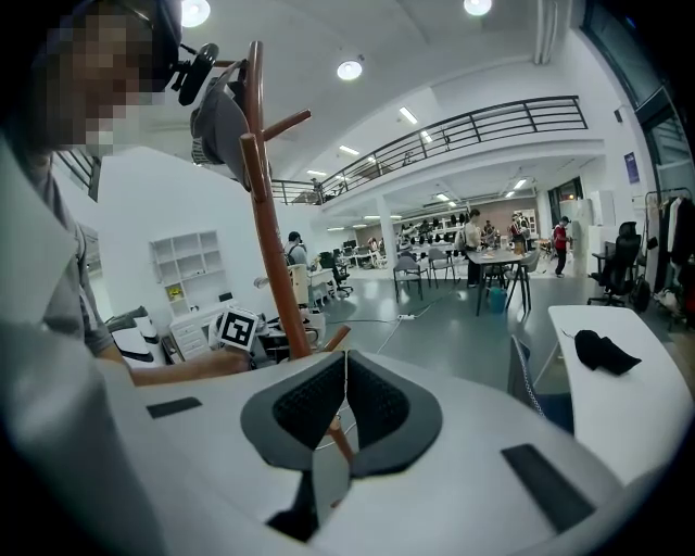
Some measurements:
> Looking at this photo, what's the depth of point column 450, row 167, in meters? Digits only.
2.81
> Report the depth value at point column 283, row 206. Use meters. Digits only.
3.23
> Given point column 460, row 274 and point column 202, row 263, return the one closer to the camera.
point column 202, row 263
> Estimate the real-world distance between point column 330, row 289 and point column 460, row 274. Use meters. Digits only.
3.28
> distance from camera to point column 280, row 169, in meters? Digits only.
6.33
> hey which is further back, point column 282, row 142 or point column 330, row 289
point column 282, row 142
